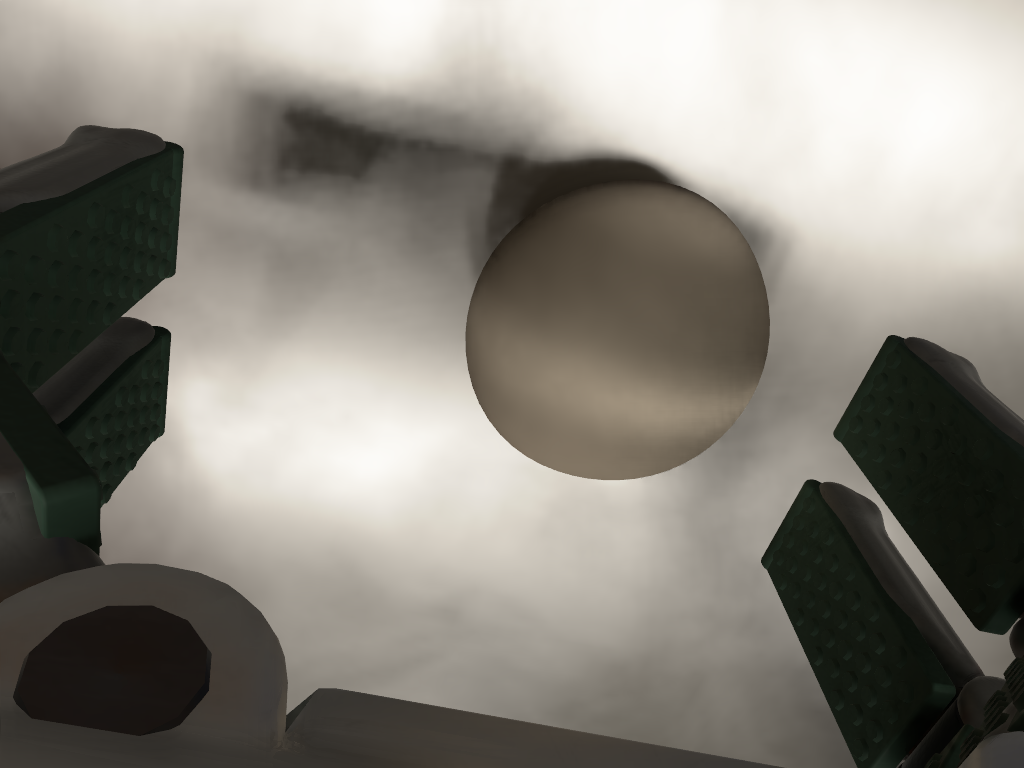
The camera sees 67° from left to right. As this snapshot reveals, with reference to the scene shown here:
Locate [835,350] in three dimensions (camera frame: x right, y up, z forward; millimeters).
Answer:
(73, 8, 173)

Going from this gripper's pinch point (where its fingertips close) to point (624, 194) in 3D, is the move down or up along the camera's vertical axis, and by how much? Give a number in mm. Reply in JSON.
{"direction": "up", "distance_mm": 33}

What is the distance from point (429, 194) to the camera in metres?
0.155

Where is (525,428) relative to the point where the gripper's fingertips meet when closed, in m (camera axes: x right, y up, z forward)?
(0.002, -0.008, 0.008)

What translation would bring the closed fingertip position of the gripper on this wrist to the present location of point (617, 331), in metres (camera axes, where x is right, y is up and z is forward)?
(0.017, 0.008, -0.003)

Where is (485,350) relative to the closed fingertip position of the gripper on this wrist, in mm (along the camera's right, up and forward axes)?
(-5, 6, 8)

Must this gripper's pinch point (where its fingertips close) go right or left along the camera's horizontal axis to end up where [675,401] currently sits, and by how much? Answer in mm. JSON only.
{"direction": "right", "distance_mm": 27}

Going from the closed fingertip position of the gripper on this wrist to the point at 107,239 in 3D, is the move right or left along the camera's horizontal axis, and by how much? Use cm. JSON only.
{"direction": "left", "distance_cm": 5.0}

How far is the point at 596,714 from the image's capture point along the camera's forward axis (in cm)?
23.3

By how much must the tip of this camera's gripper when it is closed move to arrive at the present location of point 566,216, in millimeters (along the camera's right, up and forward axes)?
(9, 29, 4)

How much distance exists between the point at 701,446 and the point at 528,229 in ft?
0.168

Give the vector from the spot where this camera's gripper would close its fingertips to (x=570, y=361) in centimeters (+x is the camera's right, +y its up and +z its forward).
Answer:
(0.9, 0.4, -0.2)

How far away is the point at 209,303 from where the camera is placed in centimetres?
16.6

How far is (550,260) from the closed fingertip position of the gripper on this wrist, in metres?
0.022

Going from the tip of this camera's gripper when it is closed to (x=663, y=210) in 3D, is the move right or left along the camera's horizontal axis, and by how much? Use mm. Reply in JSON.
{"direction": "right", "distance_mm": 25}

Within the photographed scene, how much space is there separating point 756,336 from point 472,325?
51 millimetres

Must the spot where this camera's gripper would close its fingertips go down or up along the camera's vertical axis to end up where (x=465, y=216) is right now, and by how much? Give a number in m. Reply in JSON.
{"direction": "up", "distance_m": 0.034}

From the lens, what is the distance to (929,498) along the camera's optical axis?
0.108 meters

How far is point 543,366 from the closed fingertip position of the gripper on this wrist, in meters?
0.006

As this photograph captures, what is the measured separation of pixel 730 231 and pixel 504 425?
5.3 centimetres
